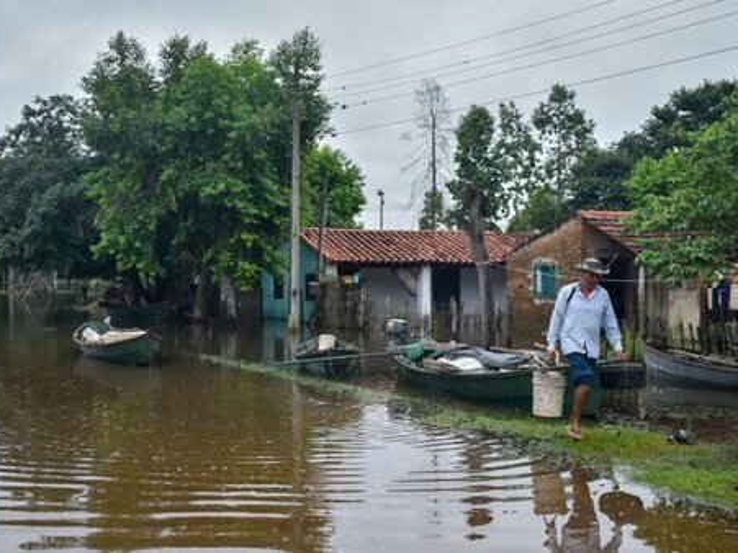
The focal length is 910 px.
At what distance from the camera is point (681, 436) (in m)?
10.4

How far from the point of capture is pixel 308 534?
6.75 metres

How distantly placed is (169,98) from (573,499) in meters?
27.4

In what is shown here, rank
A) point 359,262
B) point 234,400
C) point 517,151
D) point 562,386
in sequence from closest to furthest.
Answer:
point 562,386 < point 234,400 < point 359,262 < point 517,151

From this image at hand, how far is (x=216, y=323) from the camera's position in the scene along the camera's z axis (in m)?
35.0

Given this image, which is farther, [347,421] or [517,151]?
[517,151]

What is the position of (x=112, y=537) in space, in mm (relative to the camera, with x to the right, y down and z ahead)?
(-1887, 1917, 6640)

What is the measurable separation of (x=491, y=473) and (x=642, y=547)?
2528 mm

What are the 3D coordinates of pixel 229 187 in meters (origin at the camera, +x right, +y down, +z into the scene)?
(-4.61, -2.95, 29.96)

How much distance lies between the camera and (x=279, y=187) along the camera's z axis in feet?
103

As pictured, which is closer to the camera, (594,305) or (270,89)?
(594,305)

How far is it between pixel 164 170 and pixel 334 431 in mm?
20467

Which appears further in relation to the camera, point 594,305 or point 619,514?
point 594,305

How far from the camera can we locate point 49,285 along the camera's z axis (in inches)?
3019

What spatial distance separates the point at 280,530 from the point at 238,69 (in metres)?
27.1

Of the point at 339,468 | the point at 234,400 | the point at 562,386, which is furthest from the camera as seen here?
the point at 234,400

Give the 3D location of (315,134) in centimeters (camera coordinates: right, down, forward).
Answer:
(-193, -505, 3227)

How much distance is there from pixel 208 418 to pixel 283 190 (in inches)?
762

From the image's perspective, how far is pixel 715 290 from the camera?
21.1m

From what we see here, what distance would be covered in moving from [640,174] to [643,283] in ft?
30.2

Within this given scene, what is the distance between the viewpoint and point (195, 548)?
637 centimetres

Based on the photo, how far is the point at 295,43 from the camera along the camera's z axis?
98.0ft

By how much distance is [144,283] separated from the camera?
1567 inches
